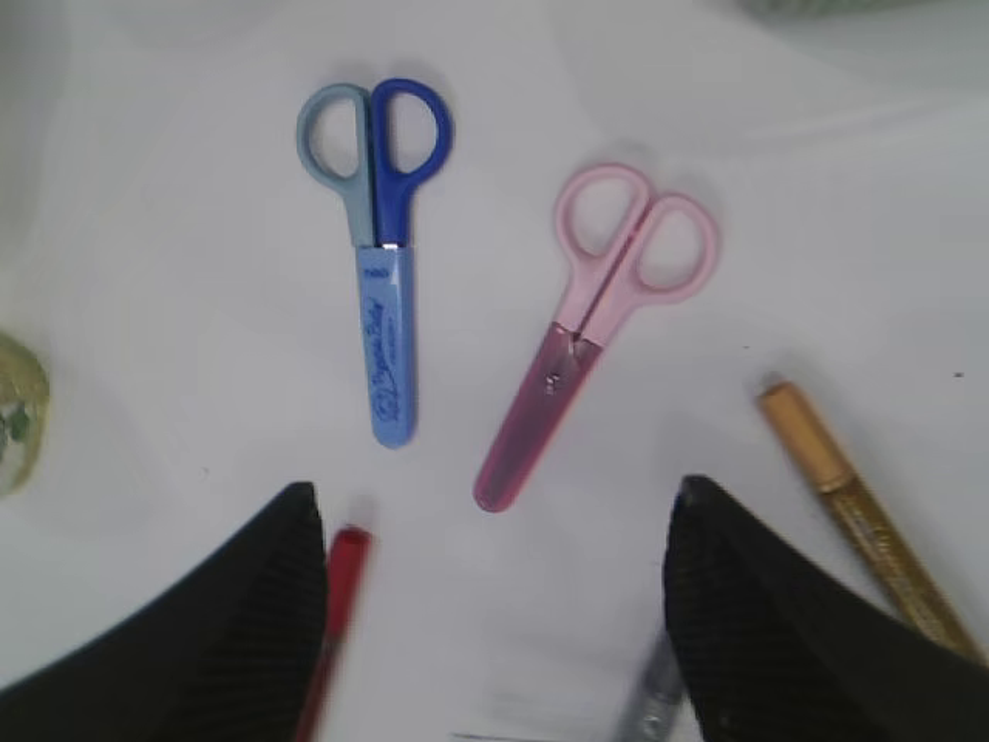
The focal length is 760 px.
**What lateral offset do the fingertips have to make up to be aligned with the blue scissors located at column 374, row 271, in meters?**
left by 0.036

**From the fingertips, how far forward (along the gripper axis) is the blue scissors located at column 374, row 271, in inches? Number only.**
5.7

